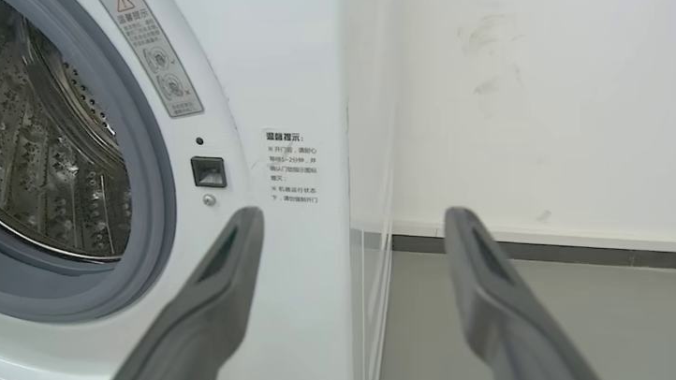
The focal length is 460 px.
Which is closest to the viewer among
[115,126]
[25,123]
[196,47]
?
[196,47]

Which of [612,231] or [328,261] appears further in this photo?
[612,231]

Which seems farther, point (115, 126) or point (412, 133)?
point (412, 133)

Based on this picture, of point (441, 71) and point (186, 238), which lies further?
point (441, 71)

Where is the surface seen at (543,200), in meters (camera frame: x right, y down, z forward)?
(0.412, 0.021, 0.920)

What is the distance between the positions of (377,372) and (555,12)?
656mm

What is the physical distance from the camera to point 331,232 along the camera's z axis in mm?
303

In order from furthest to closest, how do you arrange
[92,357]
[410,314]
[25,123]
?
[410,314] > [25,123] > [92,357]

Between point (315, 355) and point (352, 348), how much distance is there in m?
0.029

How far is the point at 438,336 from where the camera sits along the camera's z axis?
812mm

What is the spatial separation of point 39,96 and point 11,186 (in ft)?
0.517

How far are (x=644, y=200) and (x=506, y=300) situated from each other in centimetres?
96.7

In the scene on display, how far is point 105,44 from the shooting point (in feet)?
0.956

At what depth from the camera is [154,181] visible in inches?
13.02

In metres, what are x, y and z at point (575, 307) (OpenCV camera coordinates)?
(0.446, 0.221, 0.856)

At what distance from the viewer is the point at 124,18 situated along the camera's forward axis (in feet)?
0.915

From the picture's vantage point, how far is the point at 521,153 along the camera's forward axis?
88.6 cm

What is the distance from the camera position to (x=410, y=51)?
81.6 centimetres

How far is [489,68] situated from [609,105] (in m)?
0.224

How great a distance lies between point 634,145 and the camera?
83.2 centimetres

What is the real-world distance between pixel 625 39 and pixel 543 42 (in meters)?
0.132

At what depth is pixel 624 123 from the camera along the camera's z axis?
81.9cm

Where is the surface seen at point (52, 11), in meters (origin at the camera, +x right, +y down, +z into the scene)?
(-0.174, -0.109, 0.283)
